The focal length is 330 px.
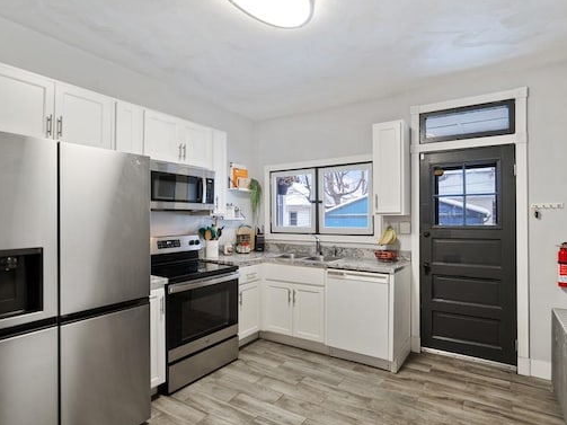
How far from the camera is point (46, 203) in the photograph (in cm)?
177

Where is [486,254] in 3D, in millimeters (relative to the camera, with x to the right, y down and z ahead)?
(1863, 383, 2937)

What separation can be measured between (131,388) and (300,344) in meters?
1.76

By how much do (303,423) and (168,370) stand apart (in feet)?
3.56

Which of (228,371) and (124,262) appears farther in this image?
(228,371)

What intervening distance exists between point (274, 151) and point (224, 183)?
107cm

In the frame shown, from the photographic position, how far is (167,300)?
8.34 feet

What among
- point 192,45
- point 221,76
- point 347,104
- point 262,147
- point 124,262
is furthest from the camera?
point 262,147

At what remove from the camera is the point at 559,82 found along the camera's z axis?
105 inches

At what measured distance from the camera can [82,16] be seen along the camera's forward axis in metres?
2.28

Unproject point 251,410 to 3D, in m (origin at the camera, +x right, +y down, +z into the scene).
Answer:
(-0.22, 1.40, 2.34)

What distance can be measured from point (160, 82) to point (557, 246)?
3891 mm

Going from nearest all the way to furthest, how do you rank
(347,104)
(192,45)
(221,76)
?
(192,45) < (221,76) < (347,104)

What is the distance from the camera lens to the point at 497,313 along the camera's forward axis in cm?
289

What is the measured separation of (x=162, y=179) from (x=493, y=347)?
10.8 ft

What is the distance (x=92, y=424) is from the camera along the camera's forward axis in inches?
75.7

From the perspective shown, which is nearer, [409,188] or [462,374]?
[462,374]

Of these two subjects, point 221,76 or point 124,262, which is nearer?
point 124,262

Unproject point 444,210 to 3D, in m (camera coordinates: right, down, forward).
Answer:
(1.58, -0.02, 3.16)

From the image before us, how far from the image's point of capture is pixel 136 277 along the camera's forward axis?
2146 millimetres

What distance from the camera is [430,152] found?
127 inches

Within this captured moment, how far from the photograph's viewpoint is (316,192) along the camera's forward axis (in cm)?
405

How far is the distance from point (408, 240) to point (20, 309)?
3.07 metres
